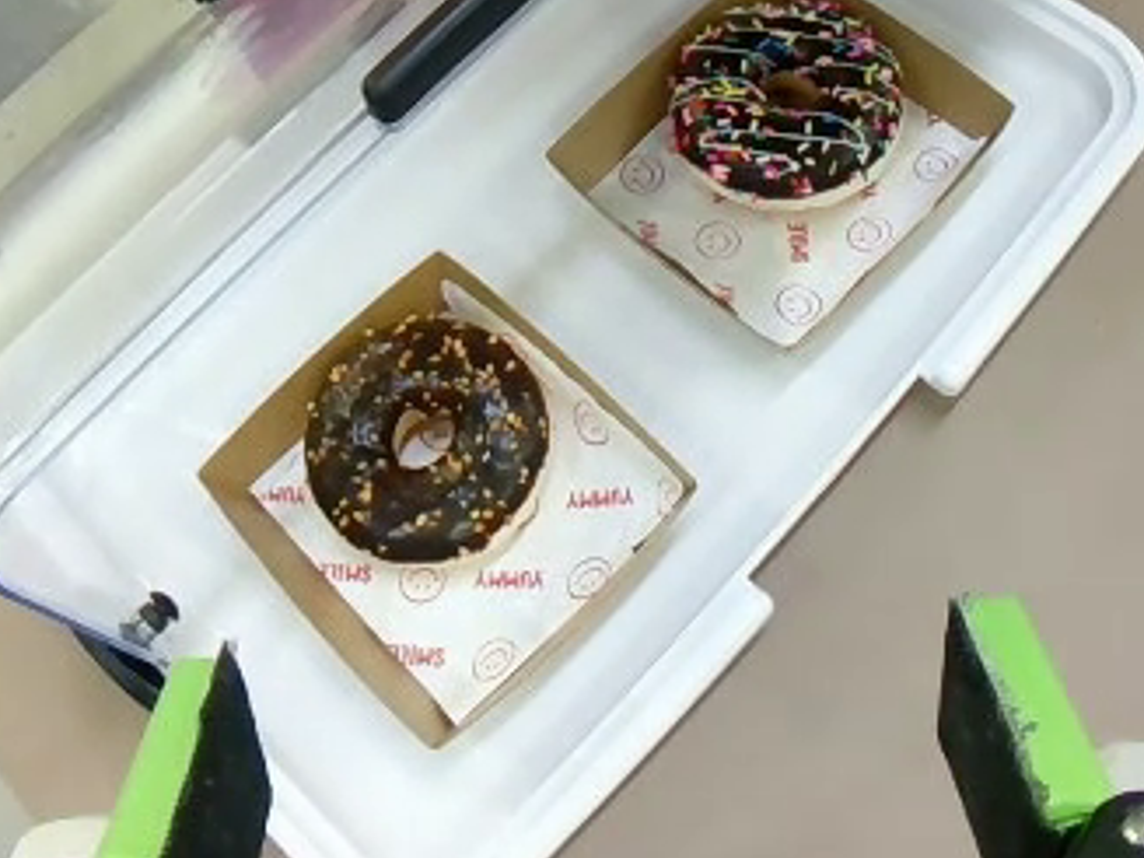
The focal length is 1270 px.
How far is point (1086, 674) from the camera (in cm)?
41.4
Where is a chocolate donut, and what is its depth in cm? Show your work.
Position in the image: (411, 372)
Endpoints: (426, 316), (426, 562)
Size in the image = 562 - 316 = 246 px
True size ≈ 9.3 cm
Depth = focal length · true size / size in the image = 1270 · 9.3 / 246 = 48.0 cm
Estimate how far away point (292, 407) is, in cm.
47.8
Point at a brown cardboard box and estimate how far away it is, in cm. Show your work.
Position in the image: (271, 432)
Endpoints: (313, 353), (578, 632)
Size in the image = √((578 - 313)² + (632 - 353)²) = 385 px
True size ≈ 14.8 cm
Depth = focal length · true size / size in the image = 1270 · 14.8 / 385 = 48.8 cm
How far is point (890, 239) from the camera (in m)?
0.478
